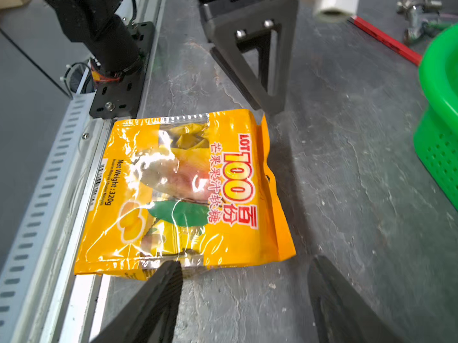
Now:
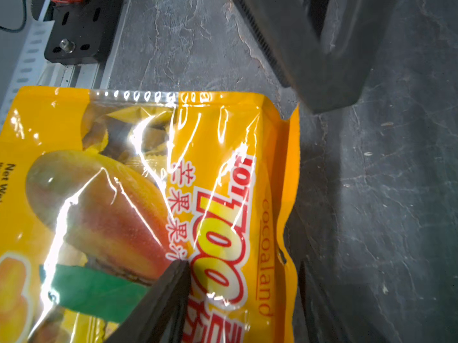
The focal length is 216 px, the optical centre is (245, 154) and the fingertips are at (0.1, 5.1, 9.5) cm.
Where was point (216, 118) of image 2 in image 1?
[228, 121]
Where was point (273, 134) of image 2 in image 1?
[254, 128]
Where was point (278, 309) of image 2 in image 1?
[267, 197]
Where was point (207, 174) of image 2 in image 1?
[227, 145]
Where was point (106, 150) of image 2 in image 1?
[170, 145]
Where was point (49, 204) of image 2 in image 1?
[146, 174]
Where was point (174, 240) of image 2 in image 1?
[213, 177]
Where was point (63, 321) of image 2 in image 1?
[158, 229]
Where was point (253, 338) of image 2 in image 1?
[261, 206]
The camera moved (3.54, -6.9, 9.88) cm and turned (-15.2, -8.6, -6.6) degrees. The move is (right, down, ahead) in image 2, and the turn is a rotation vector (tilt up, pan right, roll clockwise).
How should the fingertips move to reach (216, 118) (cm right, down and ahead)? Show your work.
In image 1: (228, 121)
Lens distortion: small
Without the rotation = (228, 121) rotated by (15.2, 8.6, 6.6) degrees = (268, 58)
Shift in y = 58 - 118 = -60 px
Pixels from centre = 58 - 154 = -96 px
Depth = (focal length * move down - pixels from centre * move ahead) / shift = (216 * (-6.9) - (-96) * 9.88) / (-60) = (-1490.4 - (-948.48)) / (-60) = -541.92 / (-60) = 9.0 cm
Right of the camera = (x - centre x) * depth / focal length = (216 - 245) * 9.0 / 216 = -1.2 cm
Down from the camera = (y - centre y) * depth / focal length = (118 - 154) * 9.0 / 216 = -1.5 cm
From the fingertips = (right, down, depth) - fingertips = (-1.2, -1.5, 9.0) - (0.1, 5.1, 9.5) = (-1.3, -6.6, -0.5) cm
If I closed now, would that point be between the fingertips? no
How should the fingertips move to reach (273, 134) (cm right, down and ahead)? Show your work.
In image 1: (254, 128)
Lens distortion: small
Without the rotation = (254, 128) rotated by (15.2, 8.6, 6.6) degrees = (296, 69)
Shift in y = 69 - 134 = -65 px
Pixels from centre = 69 - 154 = -85 px
Depth = (focal length * move down - pixels from centre * move ahead) / shift = (216 * (-6.9) - (-85) * 9.88) / (-65) = (-1490.4 - (-839.8)) / (-65) = -650.6 / (-65) = 10.0 cm
Right of the camera = (x - centre x) * depth / focal length = (273 - 245) * 10.0 / 216 = 1.3 cm
Down from the camera = (y - centre y) * depth / focal length = (134 - 154) * 10.0 / 216 = -0.9 cm
From the fingertips = (right, down, depth) - fingertips = (1.3, -0.9, 10.0) - (0.1, 5.1, 9.5) = (1.2, -6.0, 0.5) cm
If I closed now, would that point be between the fingertips? no
